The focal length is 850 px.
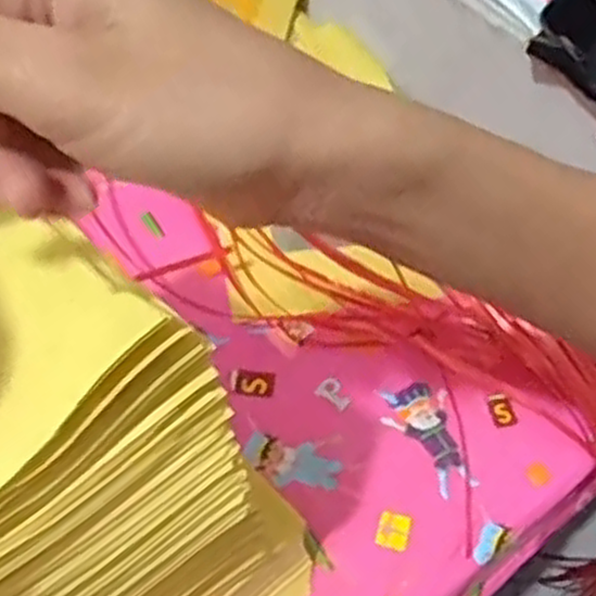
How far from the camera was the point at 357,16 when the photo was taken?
65.8cm

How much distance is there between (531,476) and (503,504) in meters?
0.03

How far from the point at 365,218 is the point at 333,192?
0.067ft

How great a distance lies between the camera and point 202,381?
0.29 m

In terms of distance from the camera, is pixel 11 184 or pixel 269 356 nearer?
pixel 11 184

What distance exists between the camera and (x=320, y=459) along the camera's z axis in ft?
1.67

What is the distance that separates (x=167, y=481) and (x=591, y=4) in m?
0.38

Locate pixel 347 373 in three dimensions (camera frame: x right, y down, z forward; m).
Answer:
(0.032, 0.049, 0.541)

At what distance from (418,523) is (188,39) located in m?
0.36

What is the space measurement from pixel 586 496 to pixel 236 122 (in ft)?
1.47

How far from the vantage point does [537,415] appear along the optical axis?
52.4 cm

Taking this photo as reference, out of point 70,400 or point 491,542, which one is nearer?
point 70,400

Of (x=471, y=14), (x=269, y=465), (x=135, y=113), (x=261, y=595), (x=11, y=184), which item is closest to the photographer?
(x=135, y=113)

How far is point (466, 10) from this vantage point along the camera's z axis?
1.850 ft

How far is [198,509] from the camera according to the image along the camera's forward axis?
326 millimetres

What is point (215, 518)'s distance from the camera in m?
0.34

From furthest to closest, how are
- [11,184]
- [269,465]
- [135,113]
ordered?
[269,465]
[11,184]
[135,113]

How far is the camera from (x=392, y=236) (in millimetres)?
242

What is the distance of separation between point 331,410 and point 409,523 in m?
0.09

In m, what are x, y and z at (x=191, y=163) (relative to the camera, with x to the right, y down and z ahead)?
(-0.024, -0.031, 0.195)

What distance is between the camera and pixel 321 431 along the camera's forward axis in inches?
20.44

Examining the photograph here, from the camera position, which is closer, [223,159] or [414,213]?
[223,159]

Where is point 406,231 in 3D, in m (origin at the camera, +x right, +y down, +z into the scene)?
(0.031, -0.019, 0.241)
